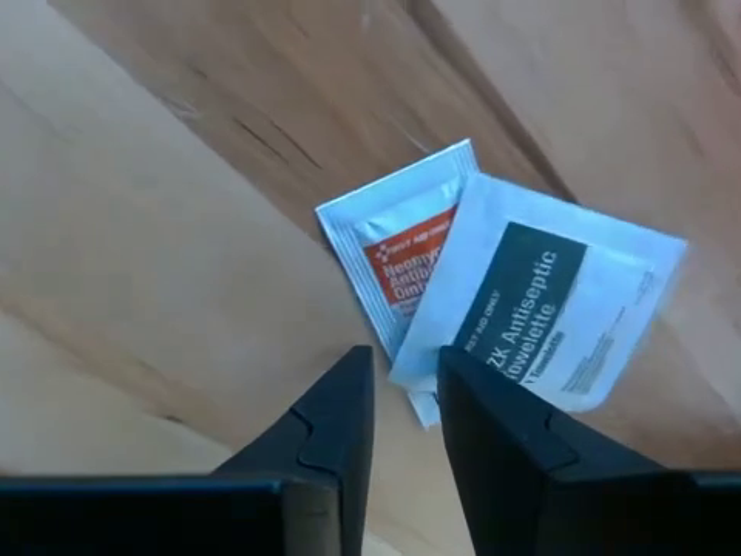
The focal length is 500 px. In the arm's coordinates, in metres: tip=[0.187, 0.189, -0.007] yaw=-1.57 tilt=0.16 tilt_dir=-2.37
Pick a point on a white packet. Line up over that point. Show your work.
White packet: at (551, 277)
Going straight down, the gripper lands at: (396, 334)
Gap right in the picture: about 0.037 m
Gap up in the picture: about 0.013 m
Picture right, in the arm's axes = (cos(yaw), sin(yaw)) = (cos(-1.57), sin(-1.57)) = (0.001, -1.000)
Picture up, in the arm's axes = (-sin(yaw), cos(yaw)) = (1.000, 0.001)
Move = gap right * picture right + gap up * picture up = 0.037 * (0.001, -1.000) + 0.013 * (1.000, 0.001) = (0.013, -0.037) m
New position = tip + move = (0.187, 0.189) + (0.013, -0.037) = (0.200, 0.152) m
Length of the move = sqrt(0.013^2 + (-0.037)^2) = 0.039 m
Lined up already (within 0.02 m)? 0.039 >= 0.02, so no
